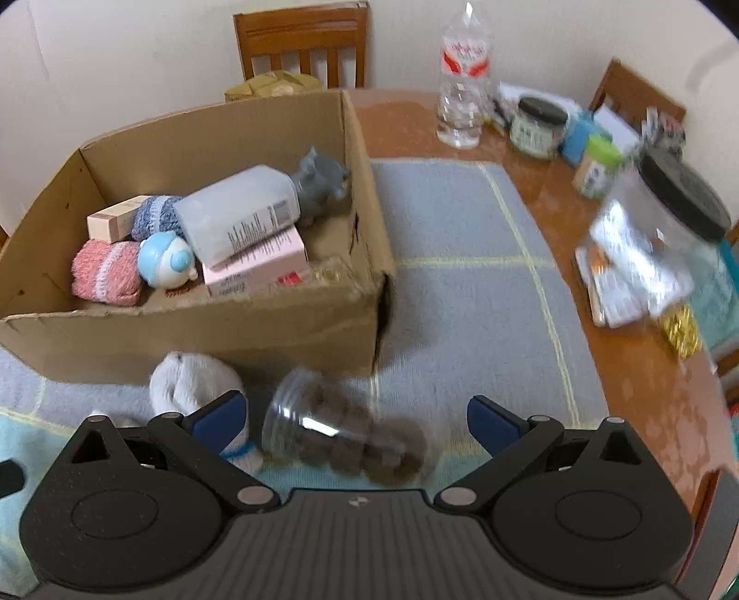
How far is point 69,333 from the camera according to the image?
13.6 centimetres

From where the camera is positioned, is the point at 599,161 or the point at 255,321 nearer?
the point at 255,321

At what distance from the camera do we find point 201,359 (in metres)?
0.153

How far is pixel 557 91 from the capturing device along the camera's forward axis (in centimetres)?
86.2

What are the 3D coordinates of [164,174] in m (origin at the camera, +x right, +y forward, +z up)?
(-0.197, 0.288, 0.145)

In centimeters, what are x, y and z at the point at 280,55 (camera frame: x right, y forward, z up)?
(-22.7, 77.4, 76.7)

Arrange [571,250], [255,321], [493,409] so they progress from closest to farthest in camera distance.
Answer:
1. [493,409]
2. [255,321]
3. [571,250]

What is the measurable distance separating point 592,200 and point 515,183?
4.50 inches

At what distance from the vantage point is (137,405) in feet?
0.680

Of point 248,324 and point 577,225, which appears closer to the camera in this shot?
point 248,324

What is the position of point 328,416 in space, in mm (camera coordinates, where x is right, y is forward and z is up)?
(-15, 170, -51)

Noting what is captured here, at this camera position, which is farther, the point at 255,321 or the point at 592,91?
the point at 592,91

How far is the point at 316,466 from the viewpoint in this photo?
0.171 metres

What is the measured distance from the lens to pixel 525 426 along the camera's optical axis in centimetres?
9.0

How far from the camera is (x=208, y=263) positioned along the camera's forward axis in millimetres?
228

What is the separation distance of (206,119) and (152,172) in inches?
3.43

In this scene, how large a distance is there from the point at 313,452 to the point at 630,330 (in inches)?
11.07

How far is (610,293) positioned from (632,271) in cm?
2.9

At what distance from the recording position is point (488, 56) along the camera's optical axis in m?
0.282

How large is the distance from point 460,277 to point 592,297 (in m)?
0.123

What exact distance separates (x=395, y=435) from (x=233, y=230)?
0.167m

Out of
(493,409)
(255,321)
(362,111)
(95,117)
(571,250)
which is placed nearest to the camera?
(493,409)

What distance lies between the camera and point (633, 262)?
0.729 feet
